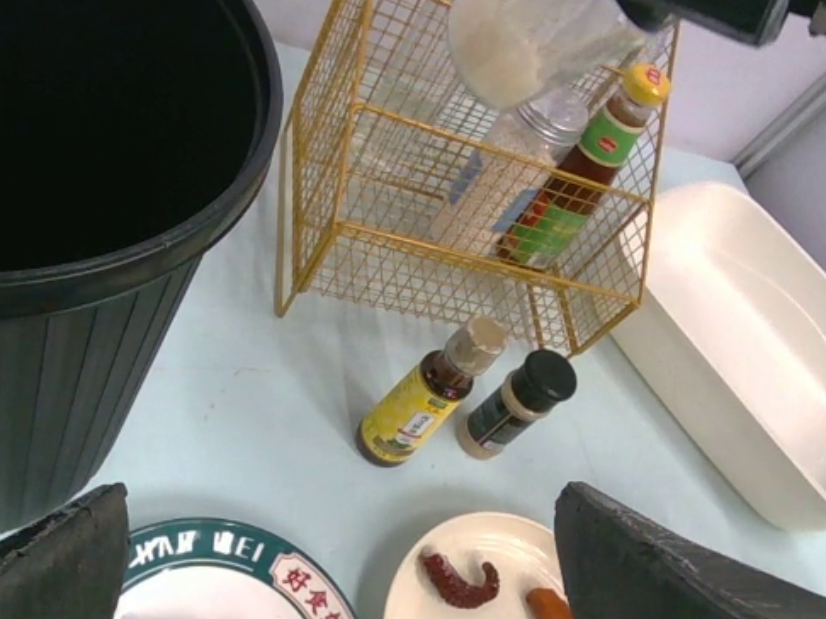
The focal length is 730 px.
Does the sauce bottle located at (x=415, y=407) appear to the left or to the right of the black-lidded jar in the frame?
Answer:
left
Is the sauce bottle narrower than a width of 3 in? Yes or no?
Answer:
Yes.
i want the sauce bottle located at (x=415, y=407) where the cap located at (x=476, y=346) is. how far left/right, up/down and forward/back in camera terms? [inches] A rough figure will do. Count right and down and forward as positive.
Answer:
1, -1, -2
